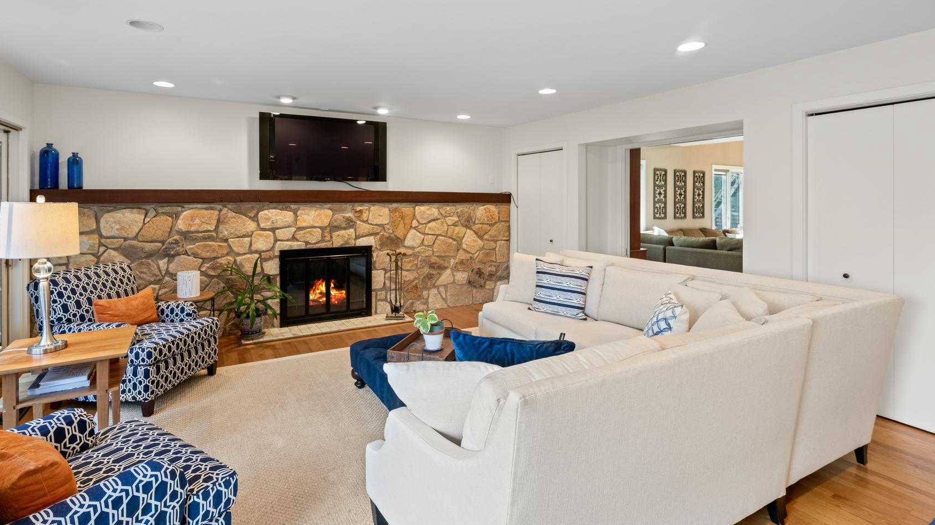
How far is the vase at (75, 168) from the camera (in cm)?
393.2
